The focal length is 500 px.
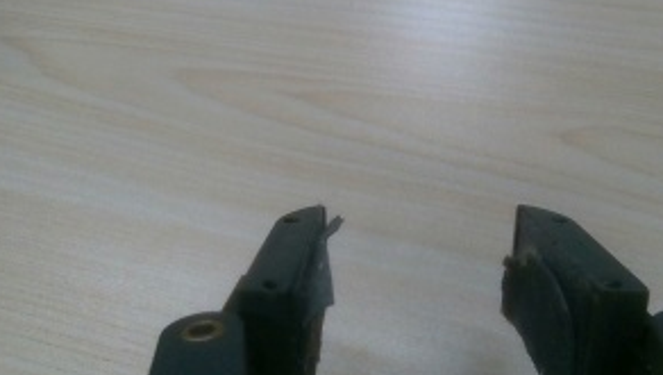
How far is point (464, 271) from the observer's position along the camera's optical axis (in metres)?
0.13

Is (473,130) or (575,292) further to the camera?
(473,130)

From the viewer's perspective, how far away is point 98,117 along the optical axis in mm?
191

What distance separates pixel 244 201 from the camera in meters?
0.16

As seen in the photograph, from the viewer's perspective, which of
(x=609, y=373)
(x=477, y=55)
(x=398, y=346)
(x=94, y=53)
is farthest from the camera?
(x=94, y=53)

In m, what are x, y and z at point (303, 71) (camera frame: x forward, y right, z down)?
(0.192, -0.010, -0.044)

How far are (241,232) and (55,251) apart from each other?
58 millimetres

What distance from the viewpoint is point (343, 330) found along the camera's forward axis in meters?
0.13

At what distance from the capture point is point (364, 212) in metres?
0.15

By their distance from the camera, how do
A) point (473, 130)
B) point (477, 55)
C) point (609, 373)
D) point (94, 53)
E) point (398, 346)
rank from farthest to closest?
point (94, 53)
point (477, 55)
point (473, 130)
point (398, 346)
point (609, 373)

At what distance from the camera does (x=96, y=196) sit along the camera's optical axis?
16.9 centimetres

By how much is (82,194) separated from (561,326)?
0.15m

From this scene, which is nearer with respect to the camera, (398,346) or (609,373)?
(609,373)

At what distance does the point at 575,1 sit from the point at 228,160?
15.2 centimetres

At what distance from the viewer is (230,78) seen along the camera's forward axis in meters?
0.19

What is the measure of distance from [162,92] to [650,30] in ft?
0.61

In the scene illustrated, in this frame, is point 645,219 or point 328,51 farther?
point 328,51

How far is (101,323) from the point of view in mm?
141

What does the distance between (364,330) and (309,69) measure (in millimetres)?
105

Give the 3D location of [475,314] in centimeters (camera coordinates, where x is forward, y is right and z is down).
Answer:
(12.6, 3.8, 3.4)

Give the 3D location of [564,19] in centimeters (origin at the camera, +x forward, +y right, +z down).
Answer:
(19.1, 9.2, -6.7)

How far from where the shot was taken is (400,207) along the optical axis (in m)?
0.15

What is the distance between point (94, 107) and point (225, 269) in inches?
3.64
